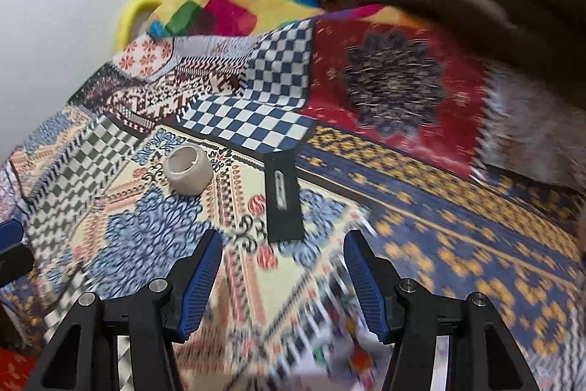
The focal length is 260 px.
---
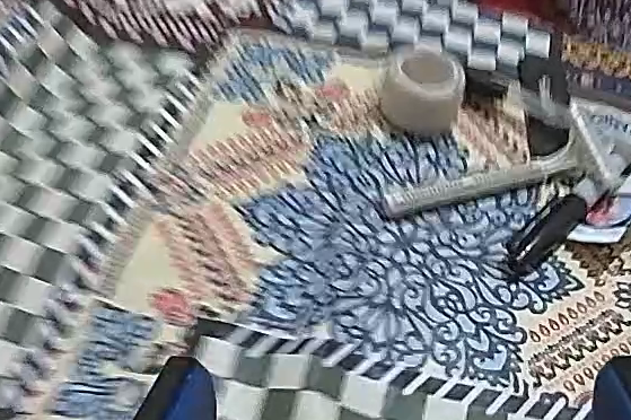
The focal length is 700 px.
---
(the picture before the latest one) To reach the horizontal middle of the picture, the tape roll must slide right.
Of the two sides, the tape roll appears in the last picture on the right.
